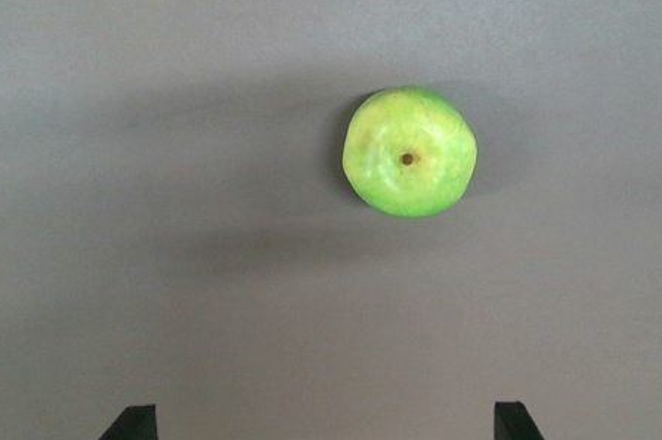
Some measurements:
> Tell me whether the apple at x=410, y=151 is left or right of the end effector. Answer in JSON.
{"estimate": "right"}
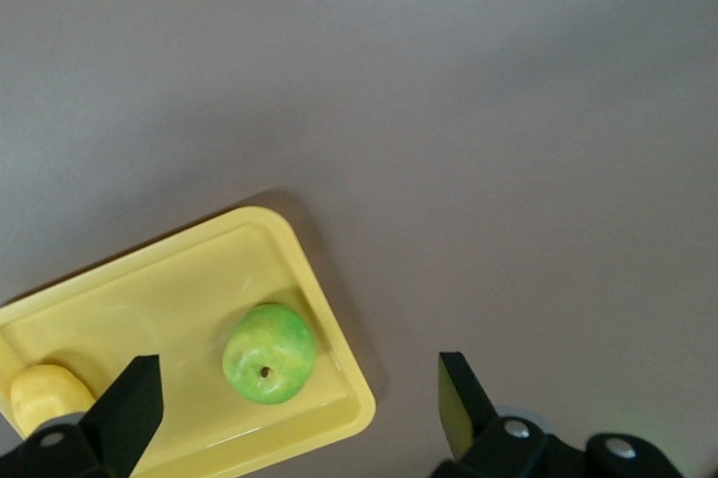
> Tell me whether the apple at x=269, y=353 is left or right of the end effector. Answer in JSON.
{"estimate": "left"}
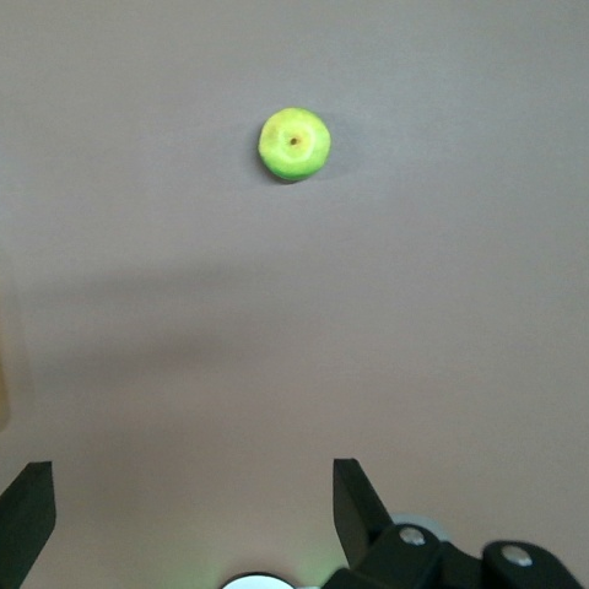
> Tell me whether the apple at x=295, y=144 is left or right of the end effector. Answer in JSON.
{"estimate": "right"}
